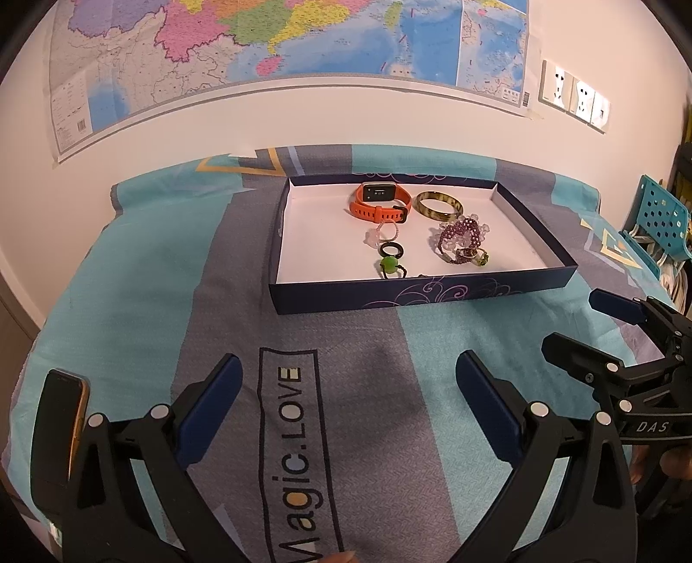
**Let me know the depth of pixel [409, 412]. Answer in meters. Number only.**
0.144

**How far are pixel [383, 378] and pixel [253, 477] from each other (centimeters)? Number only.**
10.2

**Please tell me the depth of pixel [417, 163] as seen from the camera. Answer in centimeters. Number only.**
37.3

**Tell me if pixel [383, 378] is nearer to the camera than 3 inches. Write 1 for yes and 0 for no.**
0

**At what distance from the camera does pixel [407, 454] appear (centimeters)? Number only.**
12.5

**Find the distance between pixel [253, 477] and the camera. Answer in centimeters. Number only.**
10.9

